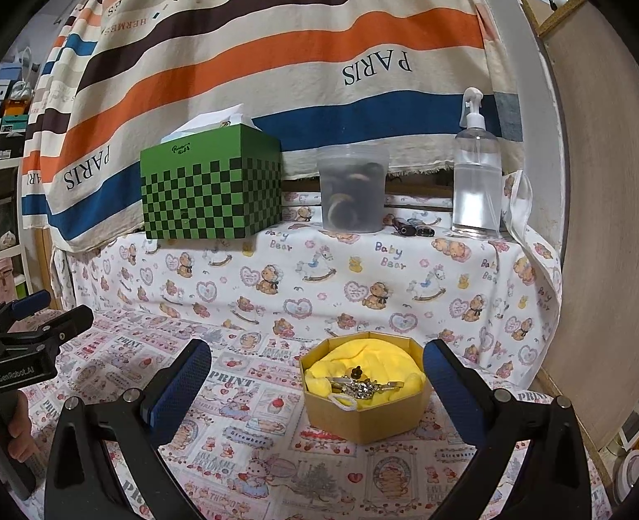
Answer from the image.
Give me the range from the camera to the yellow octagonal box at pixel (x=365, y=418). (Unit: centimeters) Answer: 15.2
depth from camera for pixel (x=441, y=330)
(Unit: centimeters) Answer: 28.1
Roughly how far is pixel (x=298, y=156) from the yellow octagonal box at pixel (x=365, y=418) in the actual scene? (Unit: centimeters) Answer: 35.1
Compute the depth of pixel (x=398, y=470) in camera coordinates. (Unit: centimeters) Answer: 13.1
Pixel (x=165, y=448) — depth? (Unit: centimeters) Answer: 13.7
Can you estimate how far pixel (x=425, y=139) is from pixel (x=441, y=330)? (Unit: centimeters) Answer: 25.3
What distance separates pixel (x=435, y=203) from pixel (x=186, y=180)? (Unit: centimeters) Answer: 35.5
